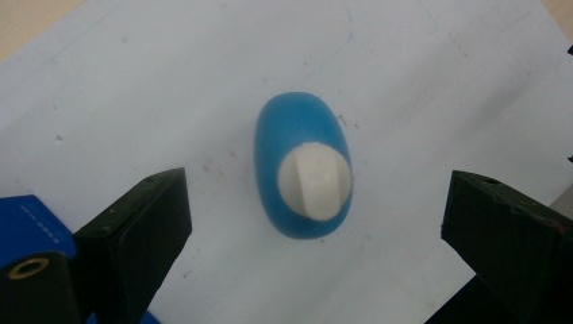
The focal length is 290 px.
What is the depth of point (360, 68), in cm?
32.5
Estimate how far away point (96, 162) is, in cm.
30.0
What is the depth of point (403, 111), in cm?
33.0
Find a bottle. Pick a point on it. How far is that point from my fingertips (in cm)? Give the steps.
Where the fingertips would meet: at (311, 181), depth ≈ 11.4 cm
Bottle: at (304, 143), depth ≈ 14.3 cm
Forward = object depth - fingertip depth = 14.3 - 11.4 = 2.9 cm
Right of the fingertips ≈ -0.1 cm
Down from the fingertips ≈ -1.7 cm
Total distance = √(forward² + right² + down²) = √(2.9² + (-0.1)² + (-1.7)²) = 3.4 cm
